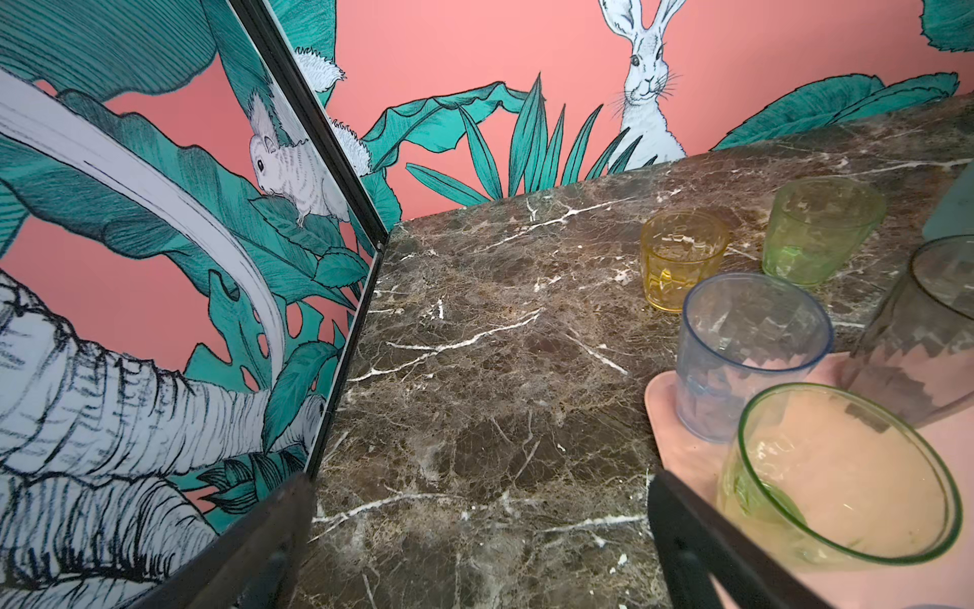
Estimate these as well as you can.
The distance from the fingertips to the frosted blue tumbler at pixel (756, 331) is 28.1 centimeters.
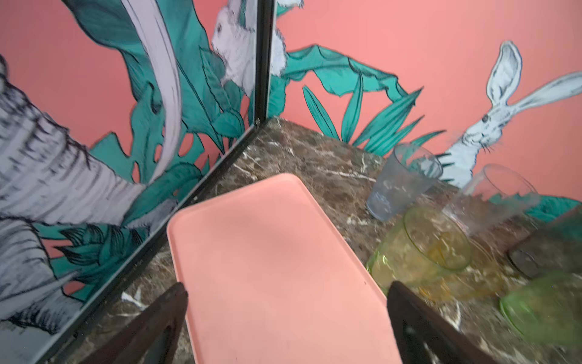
The distance from the fingertips to the salmon-pink tray at pixel (288, 301) is 25.2 centimeters.
